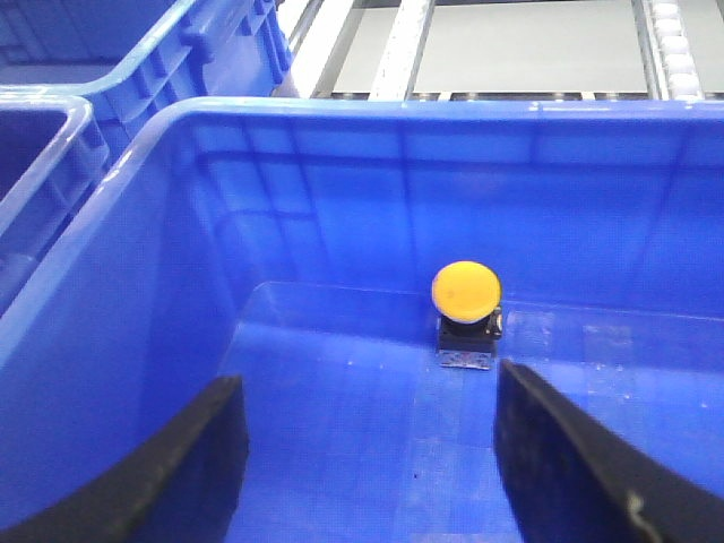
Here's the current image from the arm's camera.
Work out how far point <102, 164> is from the camera's viewpoint. Use centimeters. Return JSON. Answer: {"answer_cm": 34.0}
What's the camera's distance to the yellow button located at <466, 290>, in centimeters? Return JSON. Answer: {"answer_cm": 30.4}
Under 4.3 cm from the camera, point <209, 397>? Return JSON. Answer: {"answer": false}
Quick one: depth of point <104, 523>, in centimeters? Return JSON. Answer: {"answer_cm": 6.7}
